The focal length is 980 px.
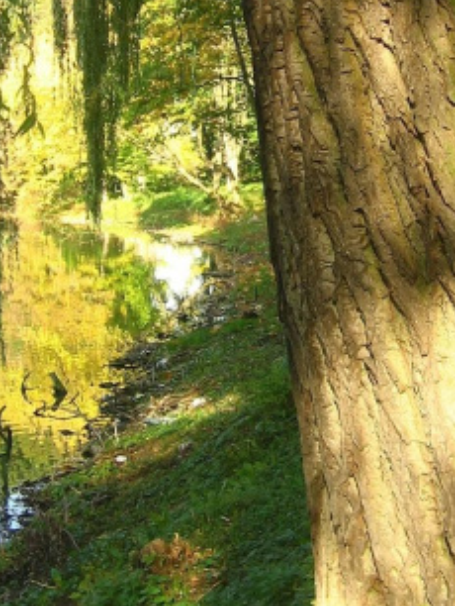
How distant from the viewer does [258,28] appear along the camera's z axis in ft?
7.72

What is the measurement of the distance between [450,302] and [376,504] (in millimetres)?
509

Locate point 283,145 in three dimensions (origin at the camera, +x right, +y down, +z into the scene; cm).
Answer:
(13, -38, 234)

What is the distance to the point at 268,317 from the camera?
10505 mm

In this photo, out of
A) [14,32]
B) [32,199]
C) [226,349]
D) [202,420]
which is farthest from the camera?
[32,199]

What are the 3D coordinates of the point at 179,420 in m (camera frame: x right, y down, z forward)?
(-0.36, 0.87, 7.63)

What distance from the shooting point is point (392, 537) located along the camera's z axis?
2330mm

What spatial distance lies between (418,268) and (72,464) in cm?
605

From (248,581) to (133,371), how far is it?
7027 mm

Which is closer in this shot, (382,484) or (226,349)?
(382,484)

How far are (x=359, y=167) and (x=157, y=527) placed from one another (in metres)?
3.32

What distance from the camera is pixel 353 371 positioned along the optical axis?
2314mm

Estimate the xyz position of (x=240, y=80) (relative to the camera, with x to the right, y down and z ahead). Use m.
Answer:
(0.14, -2.57, 11.19)

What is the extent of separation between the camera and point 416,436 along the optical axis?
7.40 ft

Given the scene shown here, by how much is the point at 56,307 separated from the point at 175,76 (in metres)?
5.76

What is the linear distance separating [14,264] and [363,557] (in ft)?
10.4

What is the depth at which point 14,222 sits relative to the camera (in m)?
4.06

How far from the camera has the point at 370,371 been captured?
2.29 m

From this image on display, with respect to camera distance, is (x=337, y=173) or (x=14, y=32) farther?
(x=14, y=32)

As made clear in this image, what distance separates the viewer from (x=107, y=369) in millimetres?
11234

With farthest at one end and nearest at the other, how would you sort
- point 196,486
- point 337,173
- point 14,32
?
point 196,486 > point 14,32 > point 337,173

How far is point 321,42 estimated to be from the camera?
7.30 feet

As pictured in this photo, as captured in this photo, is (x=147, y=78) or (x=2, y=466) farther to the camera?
(x=147, y=78)
